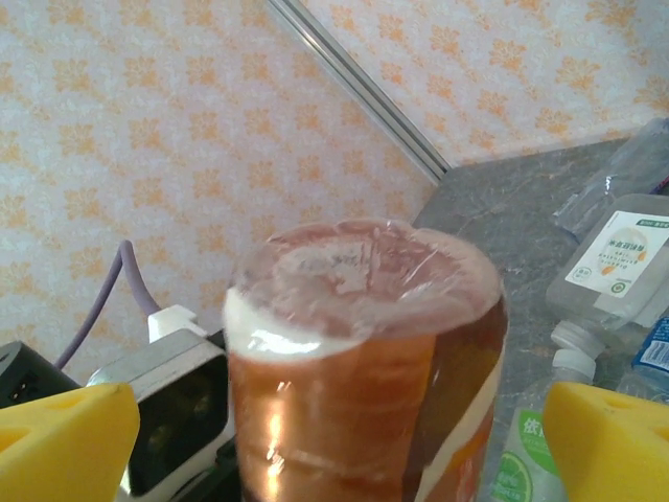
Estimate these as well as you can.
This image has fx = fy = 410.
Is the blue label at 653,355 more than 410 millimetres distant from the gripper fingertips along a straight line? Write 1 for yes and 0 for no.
0
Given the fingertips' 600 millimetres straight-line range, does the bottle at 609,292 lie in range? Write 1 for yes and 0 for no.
1
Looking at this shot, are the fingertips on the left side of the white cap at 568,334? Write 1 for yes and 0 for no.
1
